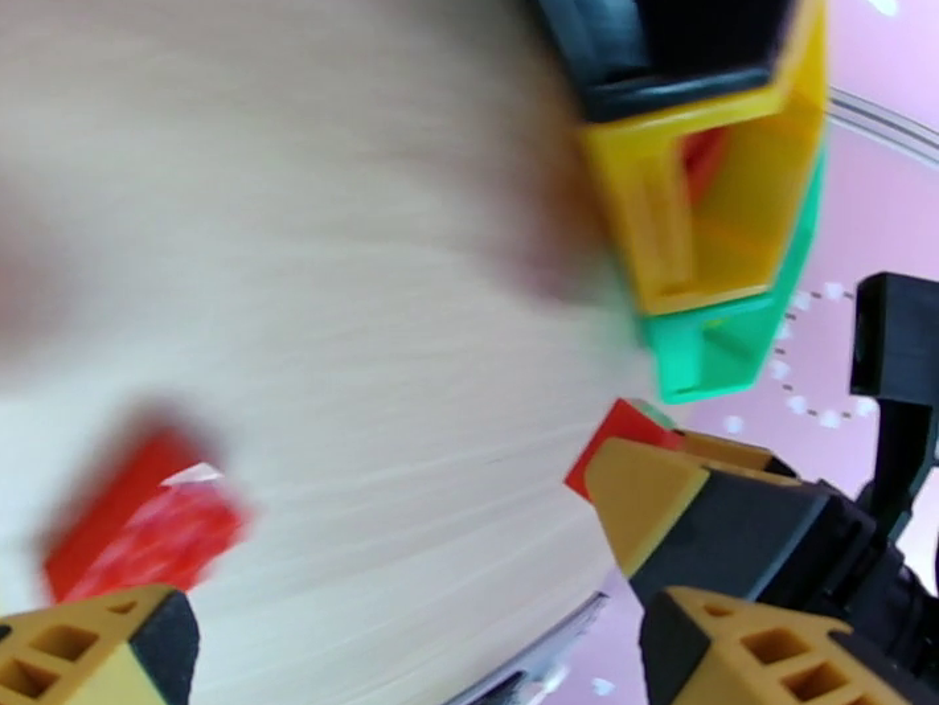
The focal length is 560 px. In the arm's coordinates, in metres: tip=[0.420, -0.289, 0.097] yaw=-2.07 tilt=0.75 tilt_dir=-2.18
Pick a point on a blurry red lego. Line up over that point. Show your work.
Blurry red lego: pixel (146, 528)
Going straight down, the gripper lands at: (208, 410)
Gap right in the picture ≈ -0.030 m
Gap up in the picture ≈ -0.014 m
Picture right, in the arm's axes = (cos(yaw), sin(yaw)) = (cos(-2.07), sin(-2.07)) = (-0.479, -0.878)
Picture up, in the arm's axes = (-sin(yaw), cos(yaw)) = (0.878, -0.479)
Move = gap right * picture right + gap up * picture up = -0.030 * (-0.479, -0.878) + (-0.014) * (0.878, -0.479) = (0.002, 0.033) m
Goal = tip + move = (0.420, -0.289) + (0.002, 0.033) = (0.422, -0.256) m
Distance to move = sqrt(0.002^2 + 0.033^2) = 0.033 m
Lined up before moving (within 0.02 m)? 0.033 >= 0.02, so no
